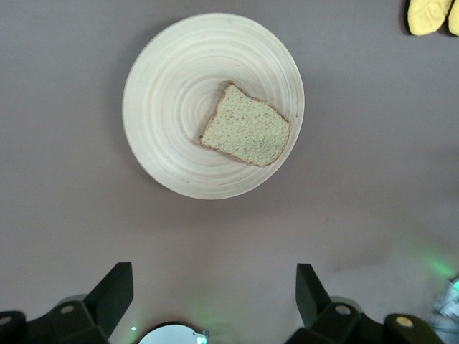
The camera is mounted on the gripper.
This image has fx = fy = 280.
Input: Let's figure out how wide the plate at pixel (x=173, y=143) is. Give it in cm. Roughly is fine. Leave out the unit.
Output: 30
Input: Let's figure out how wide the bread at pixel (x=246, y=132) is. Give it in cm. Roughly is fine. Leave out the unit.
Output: 14
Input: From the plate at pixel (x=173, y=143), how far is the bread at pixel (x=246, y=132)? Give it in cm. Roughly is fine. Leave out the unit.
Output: 13
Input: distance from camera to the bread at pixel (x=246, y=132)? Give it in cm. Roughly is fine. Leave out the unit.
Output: 48
